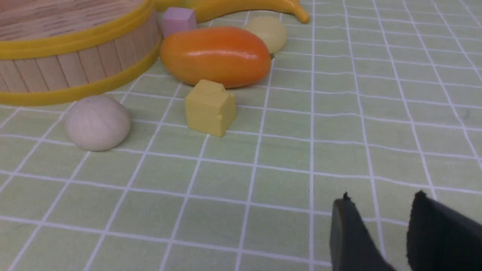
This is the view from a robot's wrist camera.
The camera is 21.4 centimetres above the tabletop.
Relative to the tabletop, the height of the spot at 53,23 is 3.1 centimetres.
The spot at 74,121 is 2.8 centimetres above the tabletop.
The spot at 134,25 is 5.6 centimetres above the tabletop.
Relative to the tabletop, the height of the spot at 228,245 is 0.0 centimetres.
